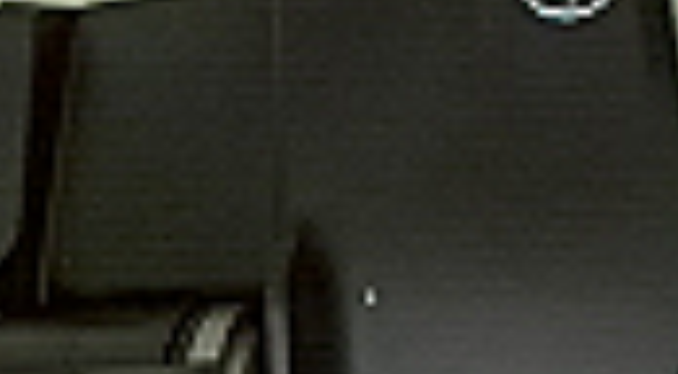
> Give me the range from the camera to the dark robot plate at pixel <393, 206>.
about 16.3 inches
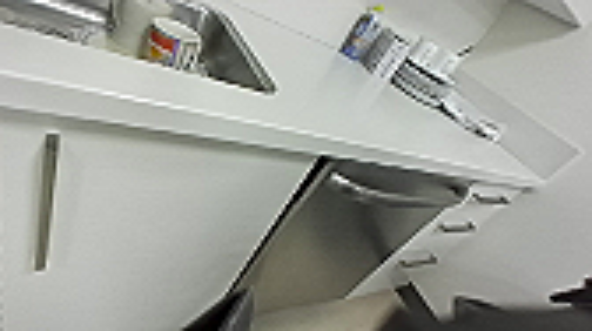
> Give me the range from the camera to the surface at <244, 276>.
about 33.9 inches
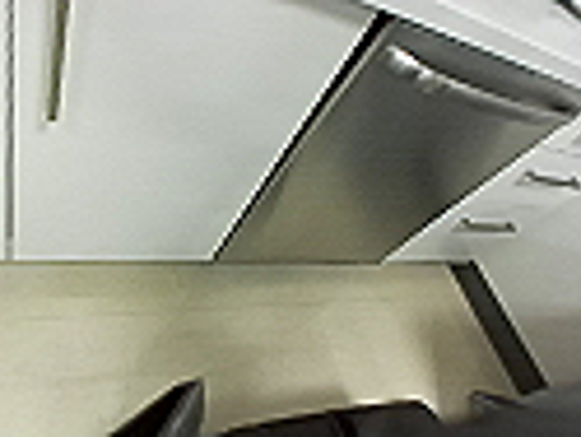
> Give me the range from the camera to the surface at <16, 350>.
about 34.1 inches
